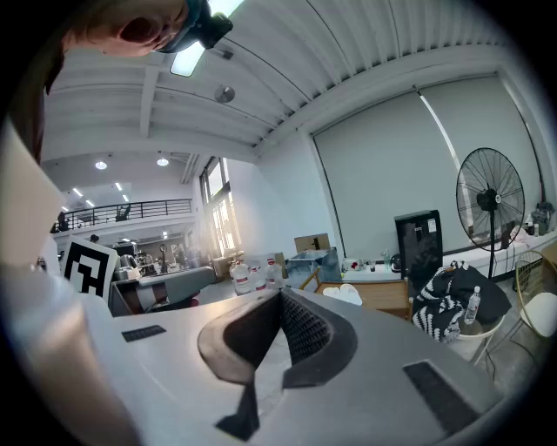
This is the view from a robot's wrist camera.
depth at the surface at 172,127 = 4.3 ft
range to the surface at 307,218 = 6.6 ft
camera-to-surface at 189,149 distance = 5.4 ft
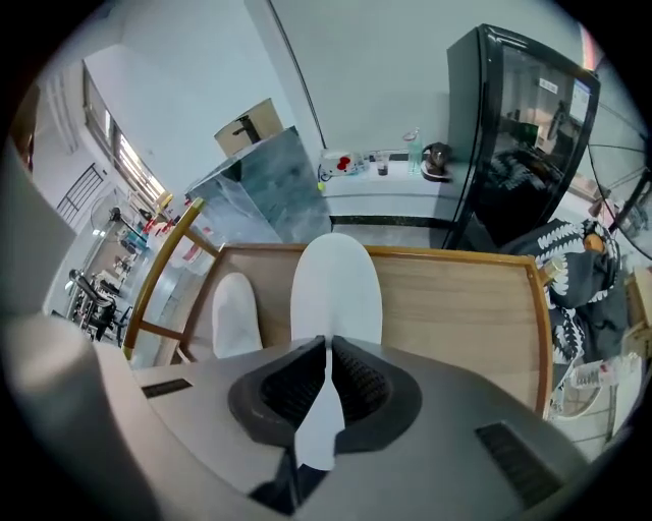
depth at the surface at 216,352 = 0.6 ft
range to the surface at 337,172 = 3.2 ft
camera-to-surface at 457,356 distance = 0.4 ft
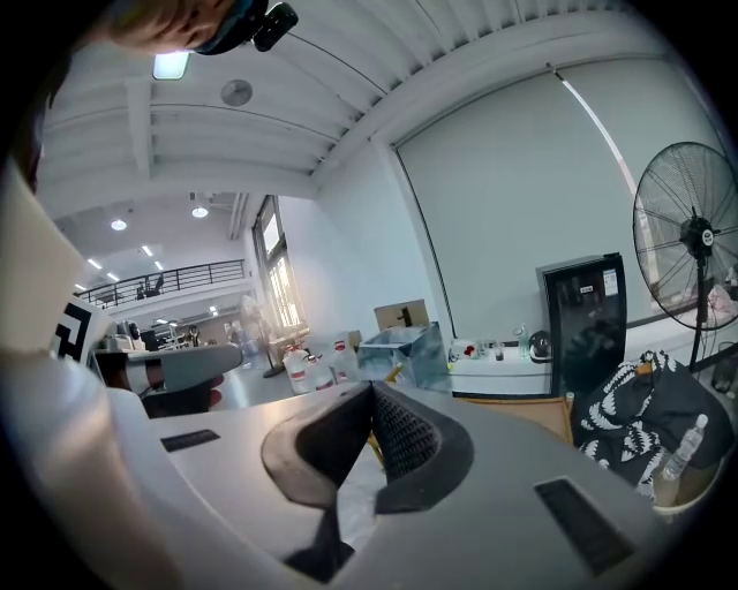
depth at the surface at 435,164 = 4.3 ft
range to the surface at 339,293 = 7.4 ft
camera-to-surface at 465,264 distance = 4.5 ft
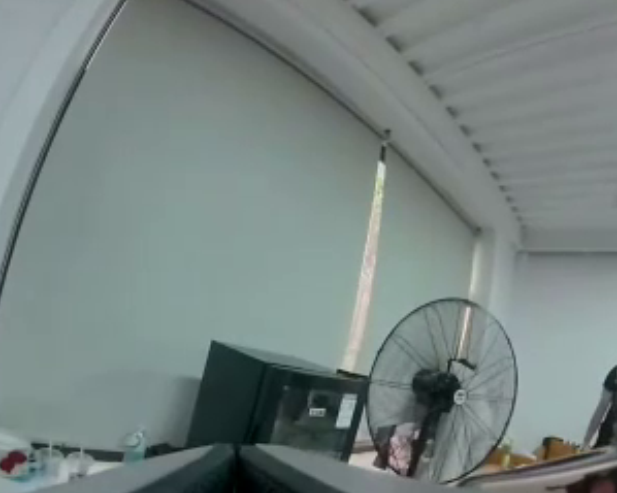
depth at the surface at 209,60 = 4.5 ft
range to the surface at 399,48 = 6.4 ft
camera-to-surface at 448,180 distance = 8.8 ft
